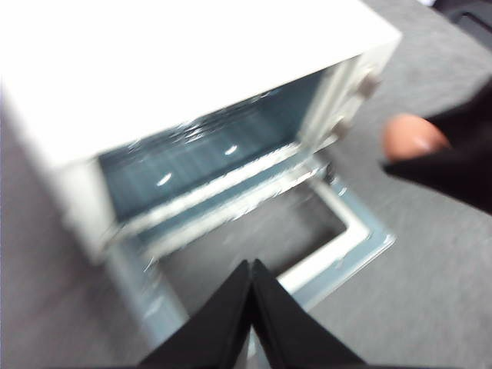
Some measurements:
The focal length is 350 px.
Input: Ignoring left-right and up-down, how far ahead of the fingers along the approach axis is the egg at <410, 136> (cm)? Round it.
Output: 13 centimeters
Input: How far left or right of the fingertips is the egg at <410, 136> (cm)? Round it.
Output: 11 centimeters to the right
